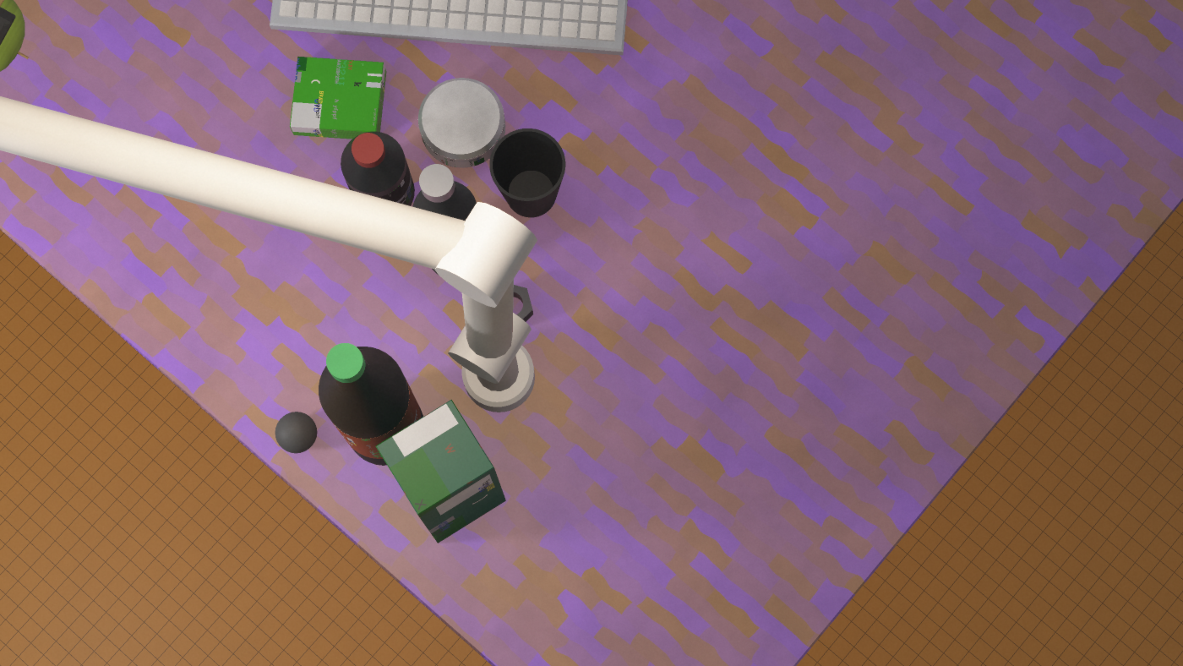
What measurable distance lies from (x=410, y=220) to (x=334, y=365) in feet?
0.740

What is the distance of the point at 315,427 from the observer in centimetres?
185.2

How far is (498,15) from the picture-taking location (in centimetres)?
195.5

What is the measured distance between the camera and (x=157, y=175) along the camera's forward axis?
1434 mm

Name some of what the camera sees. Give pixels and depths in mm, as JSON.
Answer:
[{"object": "bottle", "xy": [366, 398], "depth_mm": 1649}]

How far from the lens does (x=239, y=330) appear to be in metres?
1.898

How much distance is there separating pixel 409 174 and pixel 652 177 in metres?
0.243

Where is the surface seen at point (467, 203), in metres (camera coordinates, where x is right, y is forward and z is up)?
(-0.112, 1.760, 0.118)

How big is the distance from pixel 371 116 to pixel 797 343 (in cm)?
47.6

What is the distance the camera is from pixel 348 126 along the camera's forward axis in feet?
6.285

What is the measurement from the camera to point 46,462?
2.527m

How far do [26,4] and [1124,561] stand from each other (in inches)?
58.93

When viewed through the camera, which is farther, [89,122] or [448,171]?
[448,171]

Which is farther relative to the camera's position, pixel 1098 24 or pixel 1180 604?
pixel 1180 604

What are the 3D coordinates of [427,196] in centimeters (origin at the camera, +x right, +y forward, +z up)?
(-14.4, 169.4, 11.9)

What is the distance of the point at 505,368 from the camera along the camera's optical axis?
1.719 metres

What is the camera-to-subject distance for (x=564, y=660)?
1824 millimetres

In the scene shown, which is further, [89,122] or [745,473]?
[745,473]
